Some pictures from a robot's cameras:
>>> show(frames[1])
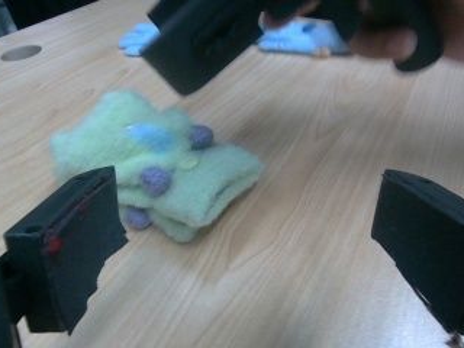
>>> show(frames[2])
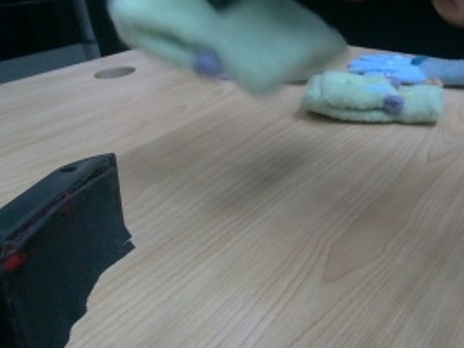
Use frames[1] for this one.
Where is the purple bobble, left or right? Left.
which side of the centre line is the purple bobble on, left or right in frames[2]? Right.
